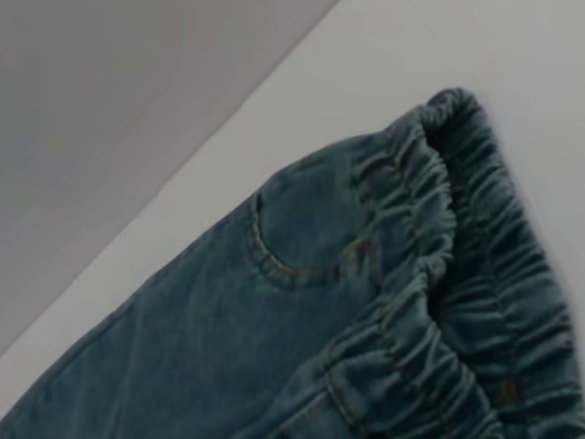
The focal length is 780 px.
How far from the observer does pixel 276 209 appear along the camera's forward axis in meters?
0.371

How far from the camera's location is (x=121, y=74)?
45.5 centimetres

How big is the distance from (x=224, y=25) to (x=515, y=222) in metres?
0.242

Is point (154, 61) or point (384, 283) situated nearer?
point (384, 283)

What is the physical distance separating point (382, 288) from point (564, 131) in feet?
0.280

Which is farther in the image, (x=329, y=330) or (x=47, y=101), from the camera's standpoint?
(x=47, y=101)

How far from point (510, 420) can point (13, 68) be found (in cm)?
33.1

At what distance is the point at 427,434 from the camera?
24.6 centimetres

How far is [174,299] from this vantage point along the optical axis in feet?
1.377

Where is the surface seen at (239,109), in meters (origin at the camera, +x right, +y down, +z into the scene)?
(-0.033, -0.068, 0.488)

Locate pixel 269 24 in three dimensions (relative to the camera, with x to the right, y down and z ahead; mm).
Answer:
(-13, -112, 449)

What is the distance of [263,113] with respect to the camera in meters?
0.461

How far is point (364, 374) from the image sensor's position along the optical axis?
261 millimetres

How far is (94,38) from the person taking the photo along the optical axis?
434mm

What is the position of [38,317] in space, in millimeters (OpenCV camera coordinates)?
(-189, 73, 604)

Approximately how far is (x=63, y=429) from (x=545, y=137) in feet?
1.070

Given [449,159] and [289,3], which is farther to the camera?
[289,3]

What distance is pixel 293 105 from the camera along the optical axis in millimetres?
436

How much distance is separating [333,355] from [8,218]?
0.321 meters

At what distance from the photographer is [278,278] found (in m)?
0.351

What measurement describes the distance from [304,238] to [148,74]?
0.171 m
